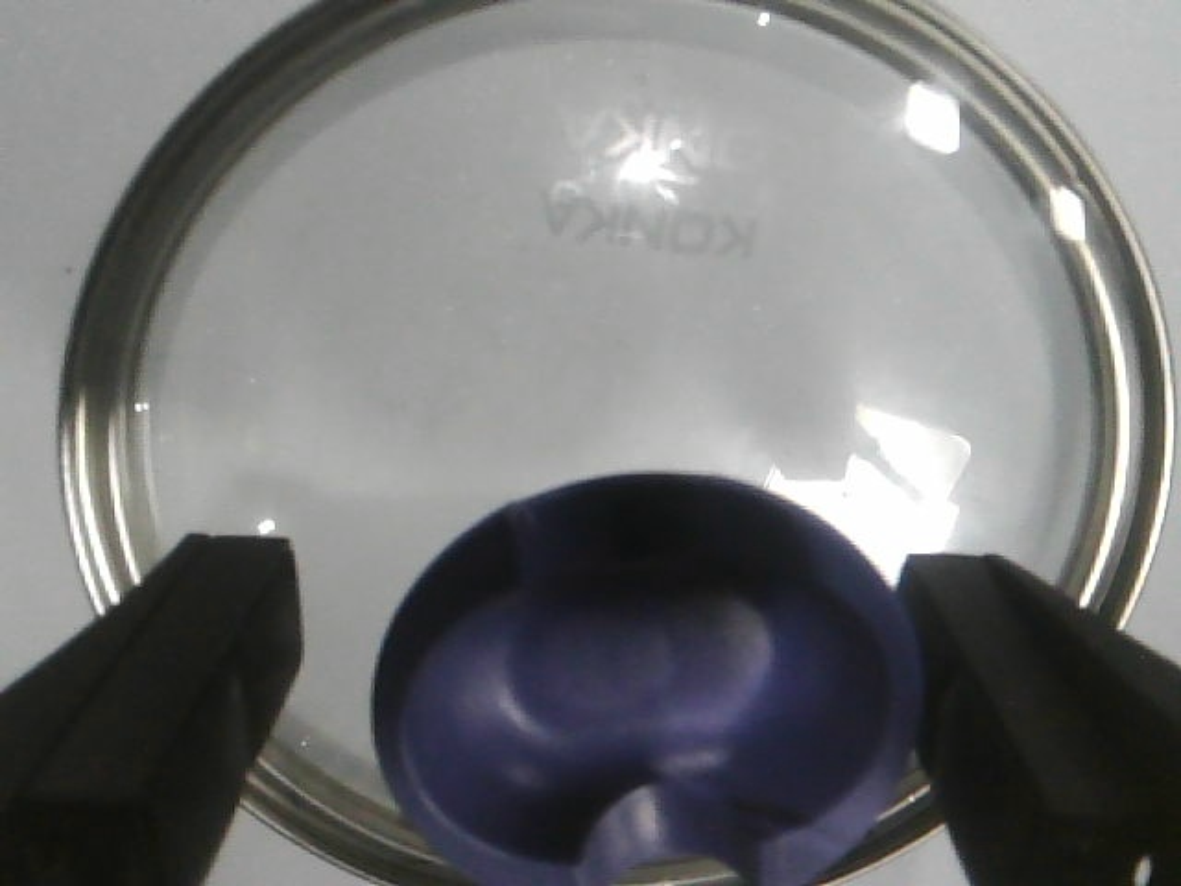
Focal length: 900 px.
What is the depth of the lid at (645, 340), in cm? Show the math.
Real size: about 17.2 cm
Endpoints: (79, 559), (1093, 167)
Size in the image = sqrt((1093 - 79)^2 + (559 - 167)^2) = 1087 px
Distance = focal length * real size / size in the image = 900 * 17.2 / 1087 = 14.2 cm
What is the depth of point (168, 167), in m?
0.14
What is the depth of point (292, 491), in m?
0.15
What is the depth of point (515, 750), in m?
0.11
